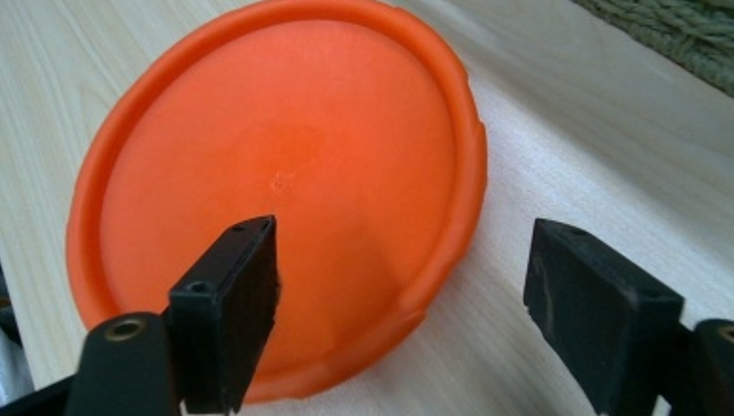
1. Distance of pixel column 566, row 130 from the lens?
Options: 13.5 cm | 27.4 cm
13.5 cm
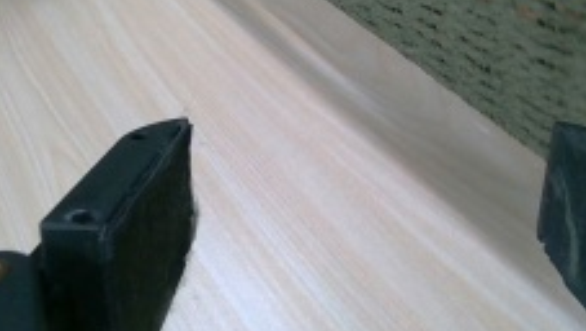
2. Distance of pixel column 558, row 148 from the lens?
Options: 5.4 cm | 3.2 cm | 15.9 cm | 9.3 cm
9.3 cm
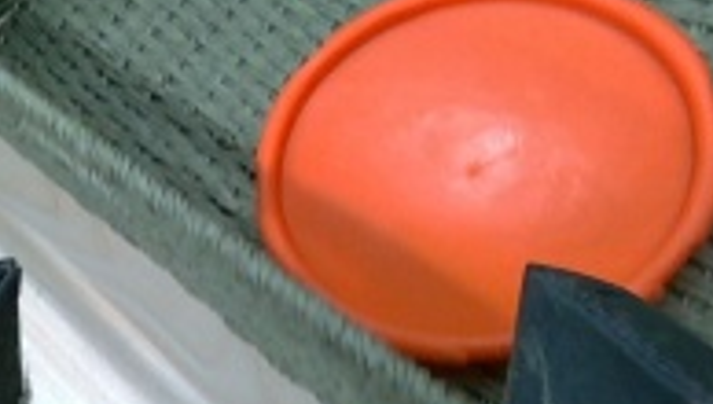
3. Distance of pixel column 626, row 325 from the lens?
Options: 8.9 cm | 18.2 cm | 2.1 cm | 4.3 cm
8.9 cm
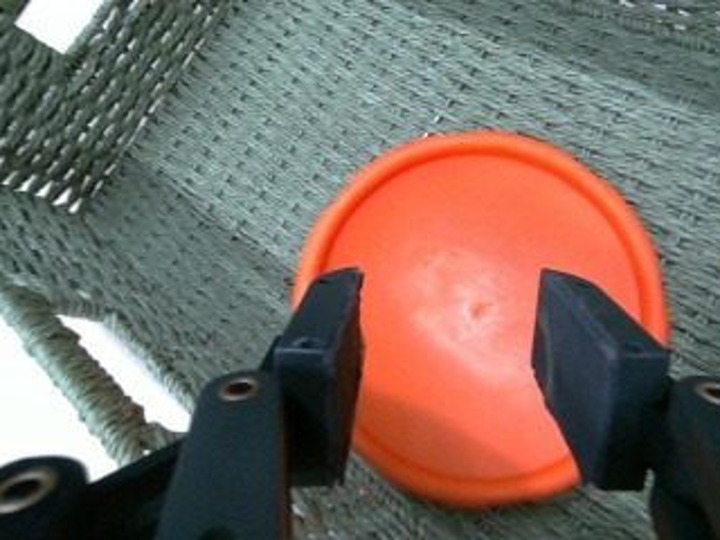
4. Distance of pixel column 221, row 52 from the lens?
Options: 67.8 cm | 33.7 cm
33.7 cm
